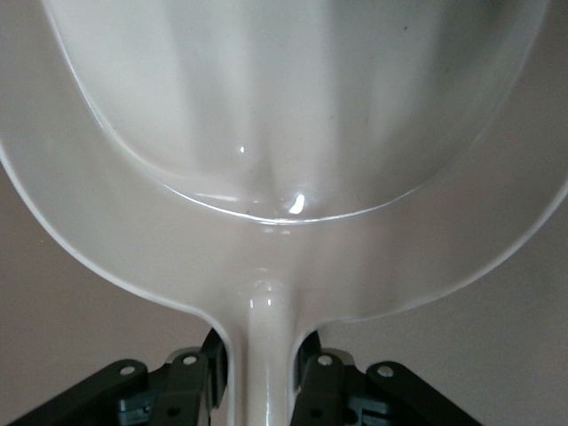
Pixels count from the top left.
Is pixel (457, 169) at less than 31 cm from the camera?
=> yes
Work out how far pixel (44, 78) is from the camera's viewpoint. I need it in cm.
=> around 15.3 cm
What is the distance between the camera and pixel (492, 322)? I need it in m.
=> around 0.194 m
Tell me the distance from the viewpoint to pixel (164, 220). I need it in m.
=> around 0.175 m
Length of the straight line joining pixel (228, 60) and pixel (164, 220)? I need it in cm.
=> around 8.5 cm
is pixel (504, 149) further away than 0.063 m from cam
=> yes
